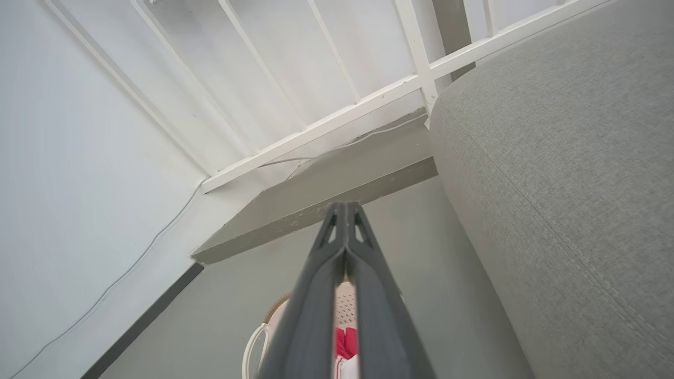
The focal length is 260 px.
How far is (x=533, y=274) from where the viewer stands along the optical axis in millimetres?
212

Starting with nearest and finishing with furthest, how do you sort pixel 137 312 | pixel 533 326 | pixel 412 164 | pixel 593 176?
pixel 593 176 < pixel 533 326 < pixel 412 164 < pixel 137 312

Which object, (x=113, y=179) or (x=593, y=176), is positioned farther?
(x=113, y=179)

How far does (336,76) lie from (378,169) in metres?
0.42

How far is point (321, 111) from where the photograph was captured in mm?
1047

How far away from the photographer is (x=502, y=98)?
320mm

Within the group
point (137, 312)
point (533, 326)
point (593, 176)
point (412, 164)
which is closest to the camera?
point (593, 176)

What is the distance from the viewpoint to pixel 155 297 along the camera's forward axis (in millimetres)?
931

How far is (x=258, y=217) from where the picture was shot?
3.131 ft

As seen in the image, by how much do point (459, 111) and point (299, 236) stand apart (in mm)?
645

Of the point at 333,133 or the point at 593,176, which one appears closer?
the point at 593,176

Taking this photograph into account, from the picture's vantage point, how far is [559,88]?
0.27 meters

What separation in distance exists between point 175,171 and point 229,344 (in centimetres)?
59.6

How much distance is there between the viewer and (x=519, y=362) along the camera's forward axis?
37.6 cm

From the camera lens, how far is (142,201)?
0.85 m

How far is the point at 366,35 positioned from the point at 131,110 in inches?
31.73

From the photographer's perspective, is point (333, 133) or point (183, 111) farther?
point (333, 133)

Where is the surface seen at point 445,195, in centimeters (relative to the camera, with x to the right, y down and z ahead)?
(29.4, 1.8, 69.0)

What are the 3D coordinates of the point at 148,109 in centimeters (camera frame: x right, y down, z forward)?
(-59.0, -25.2, 79.7)

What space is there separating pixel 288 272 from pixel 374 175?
0.39 m

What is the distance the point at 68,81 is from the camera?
2.242ft

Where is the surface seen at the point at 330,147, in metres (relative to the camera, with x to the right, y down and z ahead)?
(-0.021, -0.175, 1.098)
